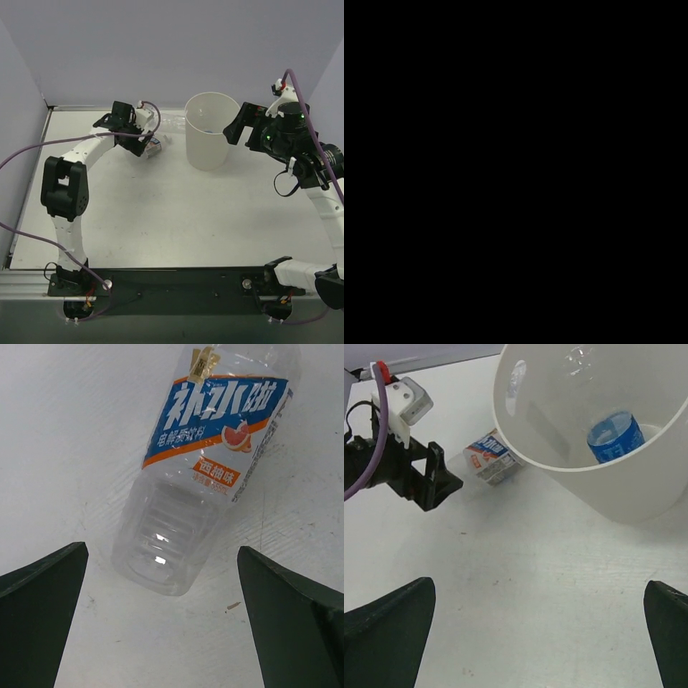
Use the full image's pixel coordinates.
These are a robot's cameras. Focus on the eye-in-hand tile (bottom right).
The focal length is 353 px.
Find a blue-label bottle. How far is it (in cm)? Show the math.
Pixel: (614, 438)
Edges: (590, 449), (638, 423)
Size in pixels = sqrt((638 - 590)^2 + (449 - 423)^2) = 55 px
Actual size ≈ 6.5 cm
Depth = focal length * actual size / size in pixels = 353 * 6.5 / 55 = 41.7 cm
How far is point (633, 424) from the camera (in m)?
0.42
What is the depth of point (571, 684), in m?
0.50
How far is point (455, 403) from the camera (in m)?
0.69
